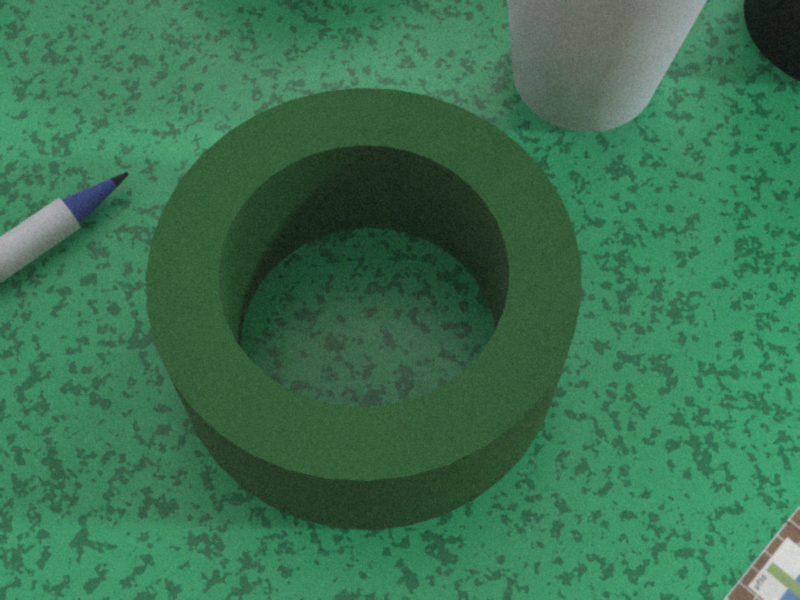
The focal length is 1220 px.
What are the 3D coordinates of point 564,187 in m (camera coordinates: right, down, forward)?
(0.052, -0.035, 0.384)

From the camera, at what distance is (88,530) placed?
339 mm

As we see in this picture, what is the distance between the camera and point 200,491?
0.343 m

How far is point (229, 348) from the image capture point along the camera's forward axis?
30.9 centimetres

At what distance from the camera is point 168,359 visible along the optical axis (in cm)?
30.8

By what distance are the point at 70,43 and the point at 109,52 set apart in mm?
14

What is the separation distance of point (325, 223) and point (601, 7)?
4.12 inches

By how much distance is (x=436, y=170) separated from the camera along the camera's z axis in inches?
13.23

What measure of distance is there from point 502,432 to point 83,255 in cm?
15.0

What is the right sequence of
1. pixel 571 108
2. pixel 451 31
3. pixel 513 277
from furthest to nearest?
1. pixel 451 31
2. pixel 571 108
3. pixel 513 277

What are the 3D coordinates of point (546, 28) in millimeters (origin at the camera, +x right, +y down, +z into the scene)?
(41, -77, 345)

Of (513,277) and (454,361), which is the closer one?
(513,277)

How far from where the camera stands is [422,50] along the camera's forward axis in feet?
1.333

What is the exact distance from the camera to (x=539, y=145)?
391 millimetres

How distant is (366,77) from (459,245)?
0.243 feet

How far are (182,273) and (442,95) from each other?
0.123m

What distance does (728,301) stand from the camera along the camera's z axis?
1.205 ft

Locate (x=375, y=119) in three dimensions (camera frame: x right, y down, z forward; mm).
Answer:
(-7, -50, 338)

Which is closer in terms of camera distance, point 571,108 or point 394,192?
point 394,192

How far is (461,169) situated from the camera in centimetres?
33.1

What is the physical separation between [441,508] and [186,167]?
13.8cm

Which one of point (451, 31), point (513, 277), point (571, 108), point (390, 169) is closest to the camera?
point (513, 277)

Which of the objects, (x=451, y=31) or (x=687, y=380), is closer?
(x=687, y=380)
